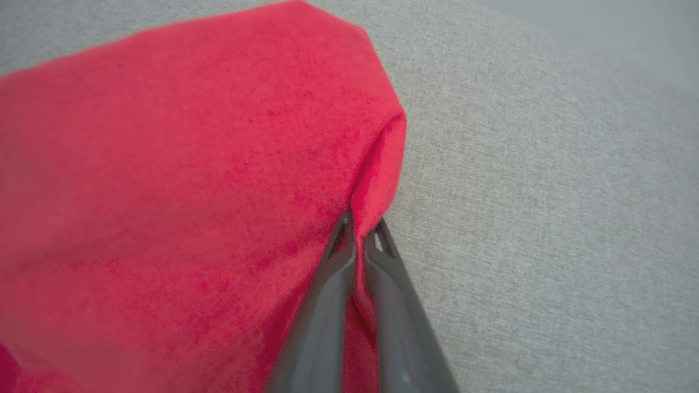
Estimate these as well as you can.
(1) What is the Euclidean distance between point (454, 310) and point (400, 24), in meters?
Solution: Roughly 0.204 m
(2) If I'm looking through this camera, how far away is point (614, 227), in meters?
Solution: Roughly 0.167 m
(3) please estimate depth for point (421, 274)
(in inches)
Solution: Roughly 5.6 in
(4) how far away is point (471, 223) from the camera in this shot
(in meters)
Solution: Roughly 0.155 m
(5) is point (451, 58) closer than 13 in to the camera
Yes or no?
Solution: Yes
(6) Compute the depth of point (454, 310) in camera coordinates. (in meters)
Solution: Roughly 0.139 m
